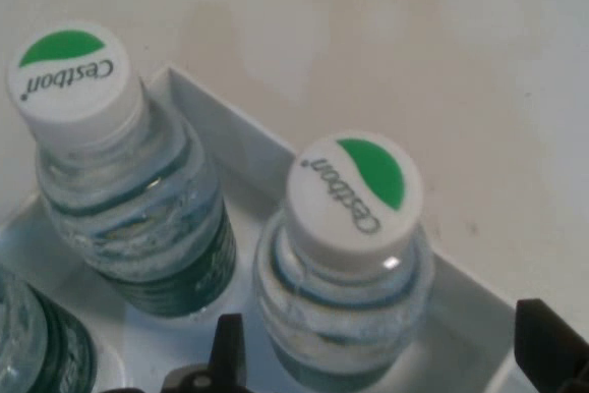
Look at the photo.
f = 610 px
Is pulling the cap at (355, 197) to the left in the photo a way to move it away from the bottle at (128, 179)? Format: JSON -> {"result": "no"}
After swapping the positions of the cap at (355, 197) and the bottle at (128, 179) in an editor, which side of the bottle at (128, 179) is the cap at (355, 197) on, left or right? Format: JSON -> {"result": "left"}
